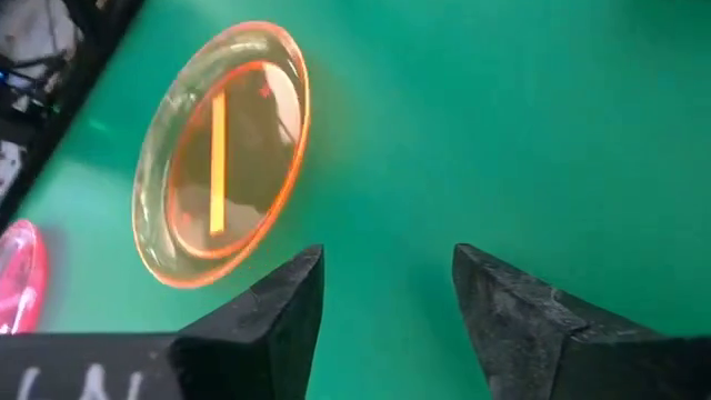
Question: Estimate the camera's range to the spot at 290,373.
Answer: 0.073 meters

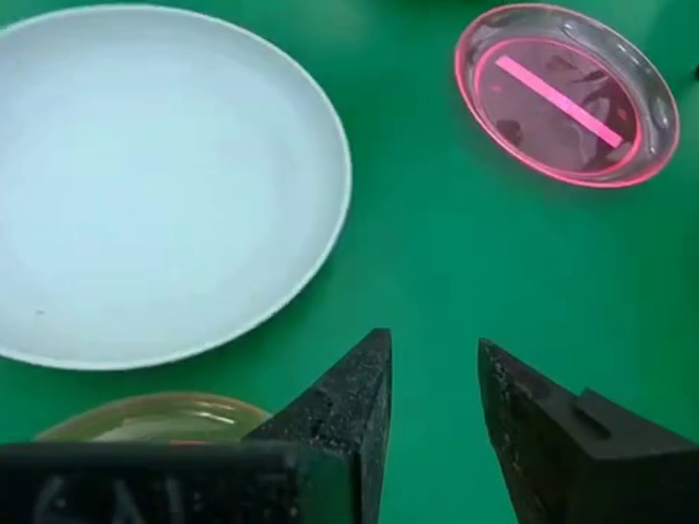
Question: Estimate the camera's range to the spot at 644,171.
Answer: 0.283 meters

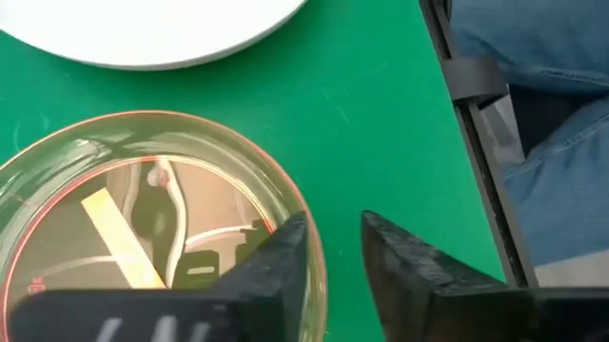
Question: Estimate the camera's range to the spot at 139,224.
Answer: 0.142 meters

